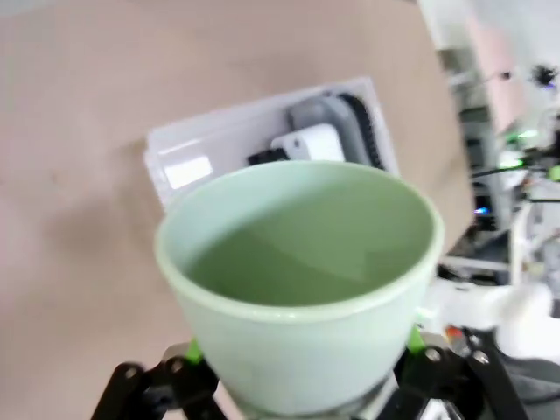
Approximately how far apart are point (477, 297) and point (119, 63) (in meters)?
0.827

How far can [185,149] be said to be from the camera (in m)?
0.318

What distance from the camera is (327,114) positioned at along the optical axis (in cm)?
34.3

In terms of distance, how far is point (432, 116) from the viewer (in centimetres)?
61.6

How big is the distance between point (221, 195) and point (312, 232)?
40mm

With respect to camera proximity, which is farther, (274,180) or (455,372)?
(274,180)

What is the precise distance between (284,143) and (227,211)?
24.4cm

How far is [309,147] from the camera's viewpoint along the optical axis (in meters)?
0.323

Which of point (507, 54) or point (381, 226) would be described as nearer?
point (381, 226)

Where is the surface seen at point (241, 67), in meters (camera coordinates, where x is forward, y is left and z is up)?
(0.352, 0.047, 0.176)

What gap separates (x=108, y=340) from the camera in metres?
0.274

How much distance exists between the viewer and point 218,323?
6.7 cm

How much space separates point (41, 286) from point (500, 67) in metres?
1.998

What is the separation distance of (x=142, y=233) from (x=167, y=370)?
0.744 feet

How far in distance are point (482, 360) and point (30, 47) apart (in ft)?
1.314

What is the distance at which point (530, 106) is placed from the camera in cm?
201.5

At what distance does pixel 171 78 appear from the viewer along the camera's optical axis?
30.4 cm

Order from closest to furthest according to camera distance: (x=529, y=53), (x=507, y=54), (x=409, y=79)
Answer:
1. (x=409, y=79)
2. (x=507, y=54)
3. (x=529, y=53)

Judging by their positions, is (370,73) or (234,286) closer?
(234,286)

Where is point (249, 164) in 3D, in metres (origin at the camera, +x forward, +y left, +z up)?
(0.365, 0.035, 0.059)

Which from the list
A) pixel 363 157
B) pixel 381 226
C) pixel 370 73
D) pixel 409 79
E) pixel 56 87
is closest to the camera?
pixel 381 226

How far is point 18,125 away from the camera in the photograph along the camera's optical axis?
0.215 meters

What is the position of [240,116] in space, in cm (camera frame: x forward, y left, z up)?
(28.4, 3.7, 9.1)
